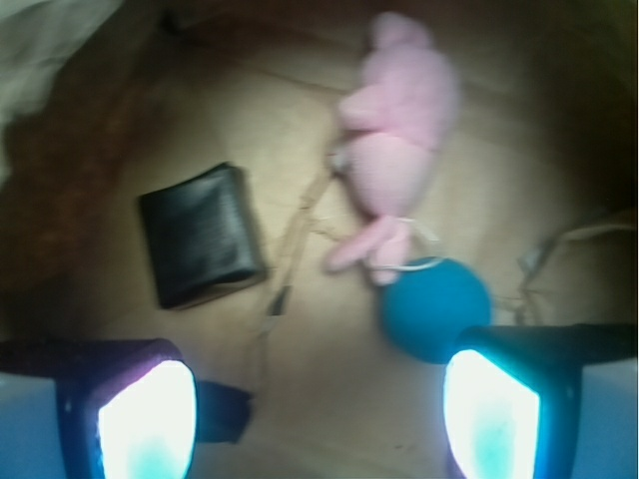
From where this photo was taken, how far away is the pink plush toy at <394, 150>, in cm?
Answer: 11.6
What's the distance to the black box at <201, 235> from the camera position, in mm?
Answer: 127
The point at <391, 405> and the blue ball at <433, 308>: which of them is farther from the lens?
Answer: point at <391, 405>
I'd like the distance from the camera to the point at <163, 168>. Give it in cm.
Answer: 15.2
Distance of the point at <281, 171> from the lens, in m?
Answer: 0.150
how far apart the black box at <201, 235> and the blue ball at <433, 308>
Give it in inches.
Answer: 3.6
